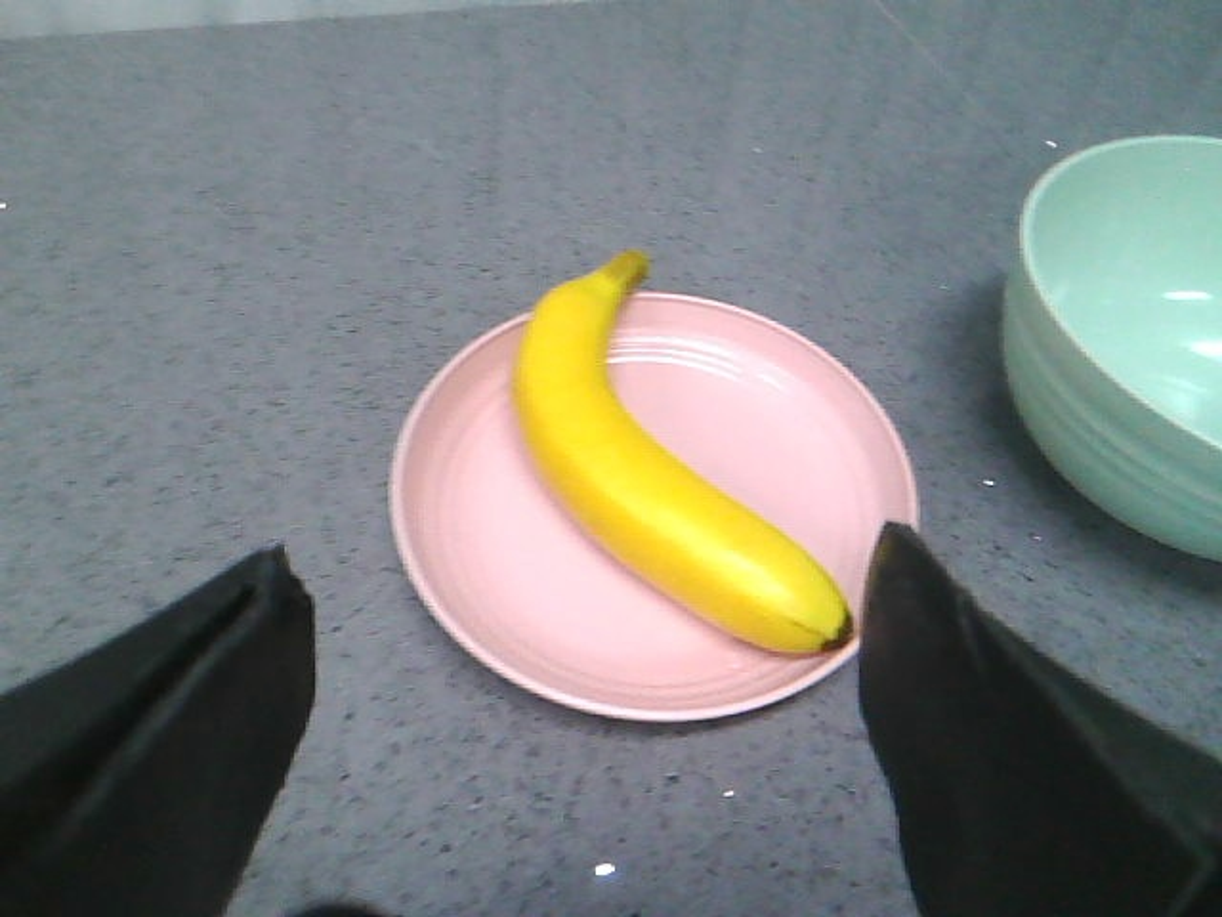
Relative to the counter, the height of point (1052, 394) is 0.069 m.
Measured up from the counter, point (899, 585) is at 0.213 m.
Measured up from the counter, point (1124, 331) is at 0.019 m.
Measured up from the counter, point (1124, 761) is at 0.236 m.
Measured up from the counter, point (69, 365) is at 0.000 m.
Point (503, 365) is 0.017 m above the counter.
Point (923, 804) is 0.207 m above the counter.
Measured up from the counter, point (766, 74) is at 0.000 m.
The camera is 0.304 m above the counter.
